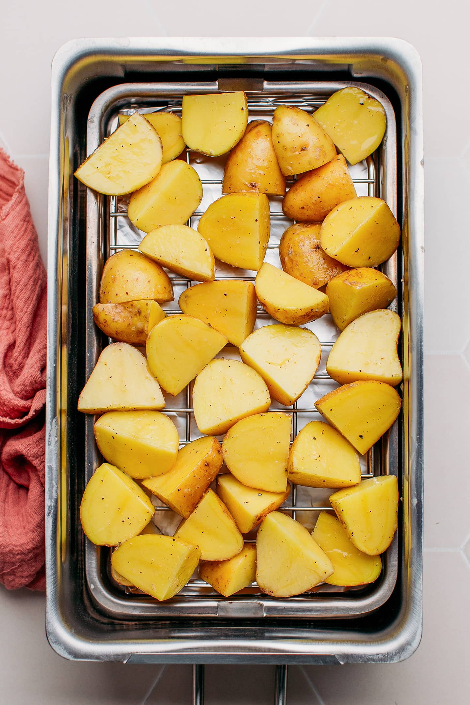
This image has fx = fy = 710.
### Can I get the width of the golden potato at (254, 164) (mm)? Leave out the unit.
40

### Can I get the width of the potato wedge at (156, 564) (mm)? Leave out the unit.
34

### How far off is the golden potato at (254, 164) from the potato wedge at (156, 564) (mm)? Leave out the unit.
230

